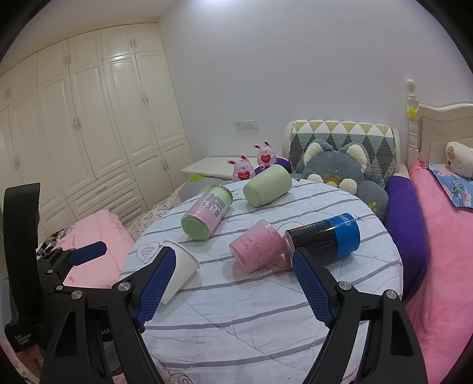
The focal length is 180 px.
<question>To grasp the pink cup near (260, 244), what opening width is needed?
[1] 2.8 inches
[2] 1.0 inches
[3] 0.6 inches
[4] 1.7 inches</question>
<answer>[1] 2.8 inches</answer>
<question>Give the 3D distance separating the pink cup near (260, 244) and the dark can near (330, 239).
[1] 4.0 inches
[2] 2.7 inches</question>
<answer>[1] 4.0 inches</answer>
